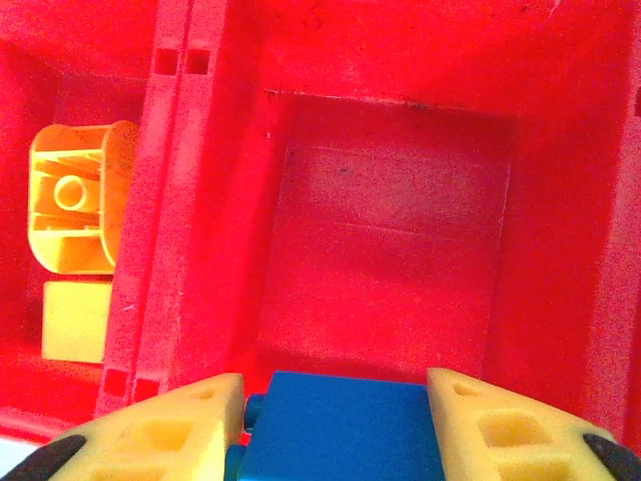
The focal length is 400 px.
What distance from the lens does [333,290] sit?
0.571 ft

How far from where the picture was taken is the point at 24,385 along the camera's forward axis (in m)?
0.170

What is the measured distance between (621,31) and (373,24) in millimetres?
64

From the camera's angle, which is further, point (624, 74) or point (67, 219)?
point (67, 219)

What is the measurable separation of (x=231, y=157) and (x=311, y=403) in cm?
8.0

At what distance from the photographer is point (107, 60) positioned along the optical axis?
17.3 centimetres

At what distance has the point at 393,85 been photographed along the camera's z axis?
0.516 feet

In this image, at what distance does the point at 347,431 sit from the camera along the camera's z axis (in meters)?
0.076

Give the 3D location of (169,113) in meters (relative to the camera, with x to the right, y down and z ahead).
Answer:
(-0.041, -0.036, 0.107)

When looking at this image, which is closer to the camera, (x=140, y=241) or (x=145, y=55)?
(x=140, y=241)

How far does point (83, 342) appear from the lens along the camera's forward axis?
15.7 centimetres

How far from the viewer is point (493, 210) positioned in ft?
0.542

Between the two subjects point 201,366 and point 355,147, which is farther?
point 355,147

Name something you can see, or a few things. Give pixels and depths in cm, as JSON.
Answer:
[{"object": "blue lego", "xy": [341, 415], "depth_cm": 8.1}]

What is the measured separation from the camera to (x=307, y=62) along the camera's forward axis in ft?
0.482

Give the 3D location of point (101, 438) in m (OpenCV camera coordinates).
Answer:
(-0.035, 0.031, 0.062)

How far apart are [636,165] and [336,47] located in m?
0.095

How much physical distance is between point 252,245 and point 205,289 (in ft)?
0.125
